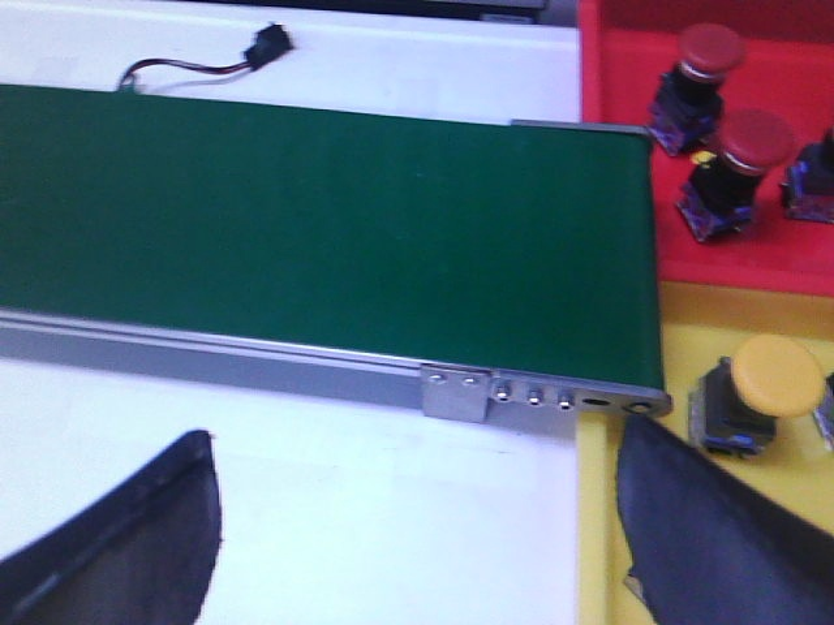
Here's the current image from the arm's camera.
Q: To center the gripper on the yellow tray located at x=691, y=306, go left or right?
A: right
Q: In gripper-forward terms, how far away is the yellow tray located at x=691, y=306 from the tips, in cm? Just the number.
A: 24.5
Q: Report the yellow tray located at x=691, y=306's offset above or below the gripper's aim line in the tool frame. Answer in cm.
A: down by 6.2
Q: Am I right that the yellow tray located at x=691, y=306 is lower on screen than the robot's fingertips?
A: no
